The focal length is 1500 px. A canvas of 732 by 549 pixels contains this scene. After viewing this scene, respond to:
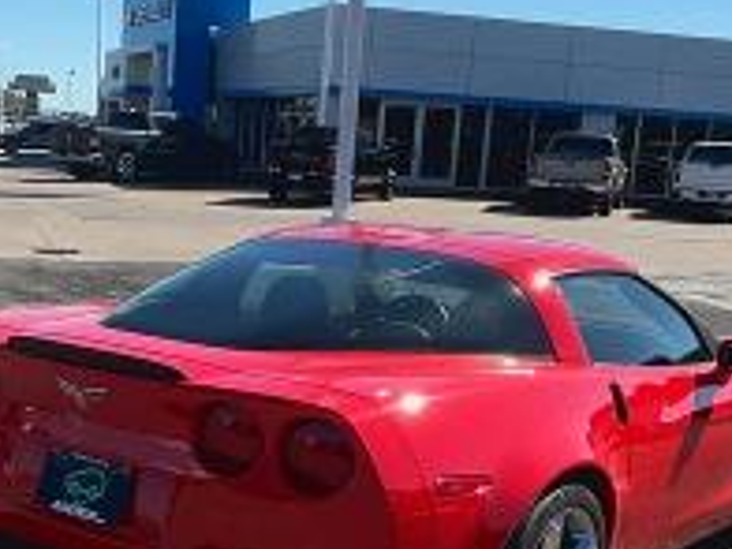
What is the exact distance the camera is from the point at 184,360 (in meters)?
3.85

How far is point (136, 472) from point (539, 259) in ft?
5.52

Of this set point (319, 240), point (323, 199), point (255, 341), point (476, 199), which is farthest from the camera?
point (476, 199)

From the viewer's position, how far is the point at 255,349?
13.3 feet

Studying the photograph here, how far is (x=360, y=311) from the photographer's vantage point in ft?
14.3

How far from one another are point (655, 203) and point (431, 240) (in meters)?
35.6

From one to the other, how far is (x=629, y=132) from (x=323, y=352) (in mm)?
41823

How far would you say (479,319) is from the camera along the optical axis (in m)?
4.42

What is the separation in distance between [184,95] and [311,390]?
1981 inches

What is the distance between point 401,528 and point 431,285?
48.1 inches

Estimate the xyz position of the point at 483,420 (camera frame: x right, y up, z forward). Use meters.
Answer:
(0.29, -0.37, 3.81)

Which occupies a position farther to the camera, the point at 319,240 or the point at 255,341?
the point at 319,240

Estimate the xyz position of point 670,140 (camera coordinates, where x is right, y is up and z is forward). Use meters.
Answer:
(8.82, 3.85, 45.36)

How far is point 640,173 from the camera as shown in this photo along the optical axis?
4510 centimetres

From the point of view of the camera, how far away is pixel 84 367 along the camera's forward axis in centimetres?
383

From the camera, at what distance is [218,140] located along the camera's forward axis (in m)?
38.2

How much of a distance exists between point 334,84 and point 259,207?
1044 cm

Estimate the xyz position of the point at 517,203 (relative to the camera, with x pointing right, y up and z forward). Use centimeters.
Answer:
(365, 169, 3752)

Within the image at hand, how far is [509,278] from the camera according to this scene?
4.62 meters

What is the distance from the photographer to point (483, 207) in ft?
121

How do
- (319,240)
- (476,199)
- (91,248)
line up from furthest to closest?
(476,199), (91,248), (319,240)

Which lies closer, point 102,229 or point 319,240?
point 319,240

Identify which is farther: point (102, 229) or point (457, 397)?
point (102, 229)
